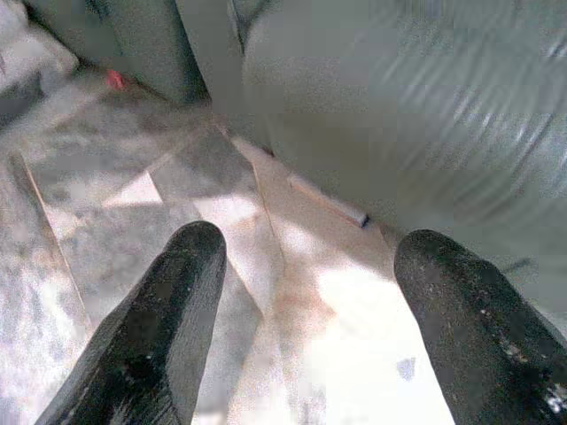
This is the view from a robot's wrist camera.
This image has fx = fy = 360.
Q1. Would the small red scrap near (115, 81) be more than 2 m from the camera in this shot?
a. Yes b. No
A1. b

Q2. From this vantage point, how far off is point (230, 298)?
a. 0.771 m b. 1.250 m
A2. a

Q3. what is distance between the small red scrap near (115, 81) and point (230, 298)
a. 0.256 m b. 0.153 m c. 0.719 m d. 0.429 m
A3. c

